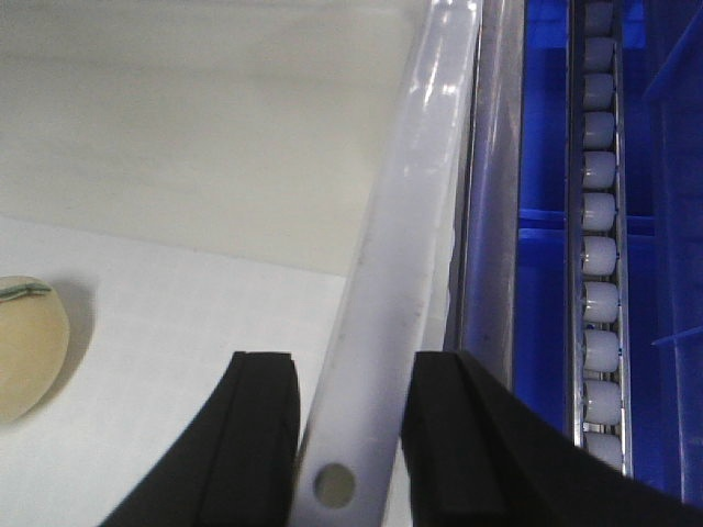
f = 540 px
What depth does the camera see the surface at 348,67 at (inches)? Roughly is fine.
The estimated depth of the surface at 348,67 from the camera is 9 inches.
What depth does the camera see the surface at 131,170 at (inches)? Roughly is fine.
The estimated depth of the surface at 131,170 from the camera is 12 inches.
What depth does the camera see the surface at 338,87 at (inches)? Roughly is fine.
The estimated depth of the surface at 338,87 from the camera is 9 inches.
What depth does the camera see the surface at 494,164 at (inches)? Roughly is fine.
The estimated depth of the surface at 494,164 from the camera is 16 inches.
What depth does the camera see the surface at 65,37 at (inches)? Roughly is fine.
The estimated depth of the surface at 65,37 from the camera is 10 inches.
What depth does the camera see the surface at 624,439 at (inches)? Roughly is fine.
The estimated depth of the surface at 624,439 from the camera is 14 inches.
